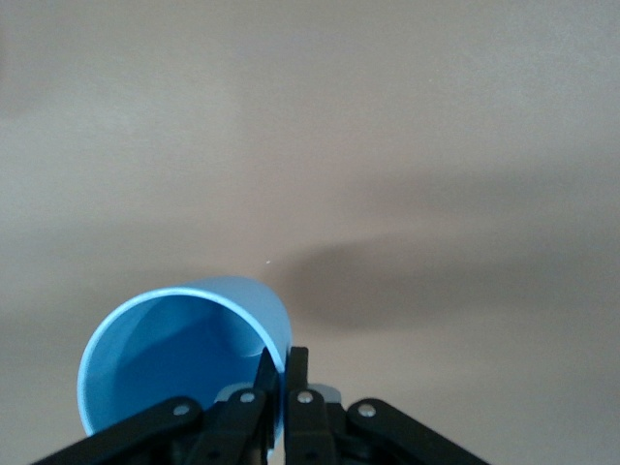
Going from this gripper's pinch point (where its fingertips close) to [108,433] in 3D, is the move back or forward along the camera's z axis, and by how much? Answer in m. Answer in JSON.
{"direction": "back", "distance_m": 0.065}

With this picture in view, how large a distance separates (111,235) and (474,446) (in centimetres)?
36.6

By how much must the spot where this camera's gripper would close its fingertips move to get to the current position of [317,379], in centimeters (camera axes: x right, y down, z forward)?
(1.5, 6.7, 16.3)

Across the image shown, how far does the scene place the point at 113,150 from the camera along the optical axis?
285mm

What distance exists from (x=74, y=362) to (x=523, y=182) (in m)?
0.406

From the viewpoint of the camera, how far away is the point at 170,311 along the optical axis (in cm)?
20.2

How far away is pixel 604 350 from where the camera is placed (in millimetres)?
309

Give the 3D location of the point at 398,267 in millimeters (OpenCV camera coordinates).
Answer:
(69, 27, 299)

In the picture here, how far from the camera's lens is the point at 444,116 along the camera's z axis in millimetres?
269

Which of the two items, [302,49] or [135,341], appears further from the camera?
[302,49]

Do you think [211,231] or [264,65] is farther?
[211,231]

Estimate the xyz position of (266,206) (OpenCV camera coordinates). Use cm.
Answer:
(-3.5, -2.1, 29.1)

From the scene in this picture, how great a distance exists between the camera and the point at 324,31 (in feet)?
0.849

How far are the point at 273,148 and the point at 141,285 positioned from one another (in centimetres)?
15.9

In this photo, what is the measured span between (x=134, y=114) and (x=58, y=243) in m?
0.126

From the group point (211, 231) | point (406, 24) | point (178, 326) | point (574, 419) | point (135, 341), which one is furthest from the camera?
point (574, 419)

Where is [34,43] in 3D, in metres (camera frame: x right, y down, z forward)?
(-0.200, -0.138, 0.268)

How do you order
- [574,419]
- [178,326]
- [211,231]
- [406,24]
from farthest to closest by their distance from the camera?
[574,419]
[211,231]
[406,24]
[178,326]

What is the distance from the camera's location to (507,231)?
0.945 feet

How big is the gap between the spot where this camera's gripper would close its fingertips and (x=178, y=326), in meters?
0.081

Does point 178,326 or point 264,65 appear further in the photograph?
point 264,65

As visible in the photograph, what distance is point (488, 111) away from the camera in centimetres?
26.7

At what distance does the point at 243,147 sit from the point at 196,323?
0.431ft

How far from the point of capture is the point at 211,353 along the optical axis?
0.748ft

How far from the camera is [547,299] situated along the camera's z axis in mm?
301

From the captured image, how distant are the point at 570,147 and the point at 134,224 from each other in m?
0.337

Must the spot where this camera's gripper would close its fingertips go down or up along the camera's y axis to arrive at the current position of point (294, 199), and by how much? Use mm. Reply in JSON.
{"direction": "up", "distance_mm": 87}
